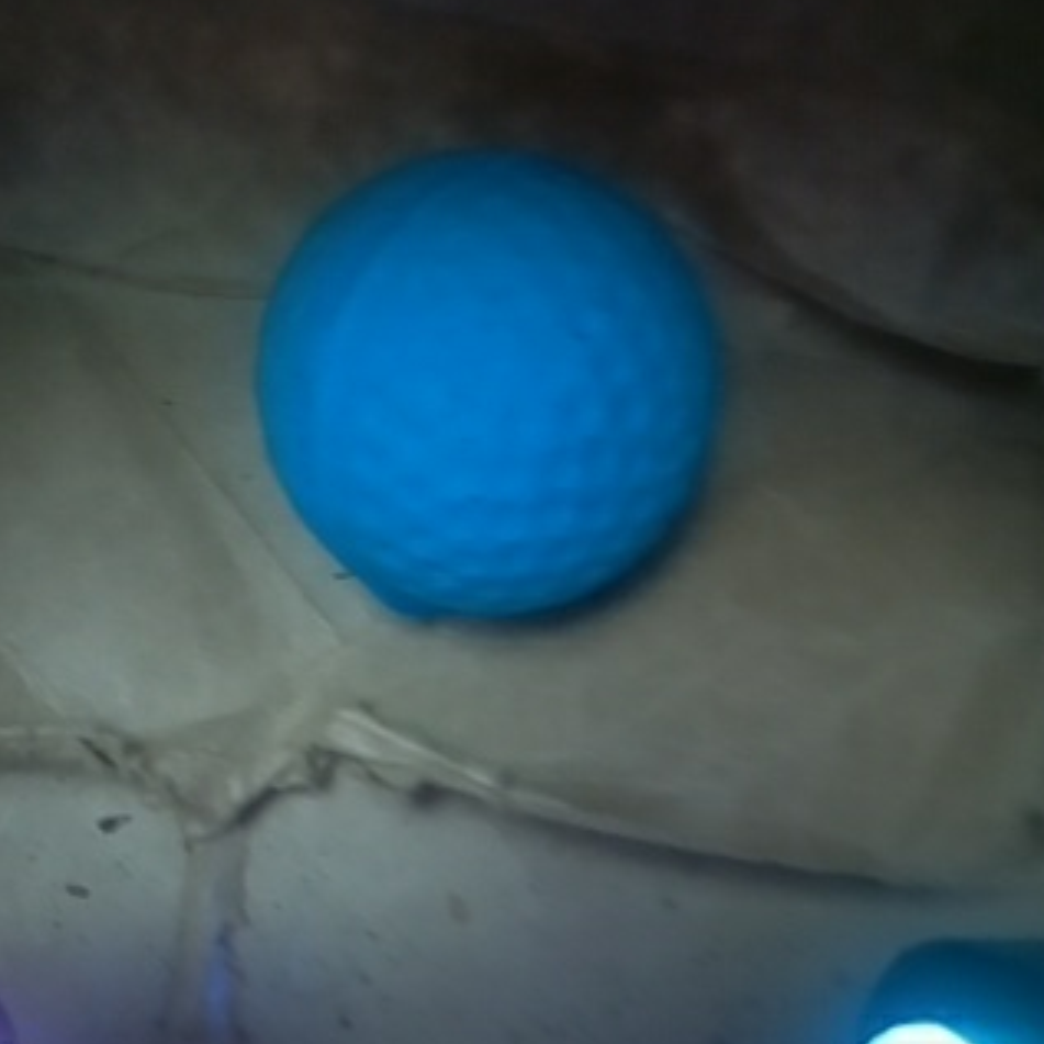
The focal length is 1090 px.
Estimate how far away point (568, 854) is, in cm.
11.1
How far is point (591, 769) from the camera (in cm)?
11.2
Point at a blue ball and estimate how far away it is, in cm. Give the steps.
Location: (485, 373)
Opposite edges: (464, 156), (514, 614)
Apparent size = sqrt((514 - 464)**2 + (614 - 156)**2) = 461 px
Real size ~ 4.1 cm
Distance = focal length * real size / apparent size = 1090 * 4.1 / 461 = 9.7 cm
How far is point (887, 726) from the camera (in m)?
0.111
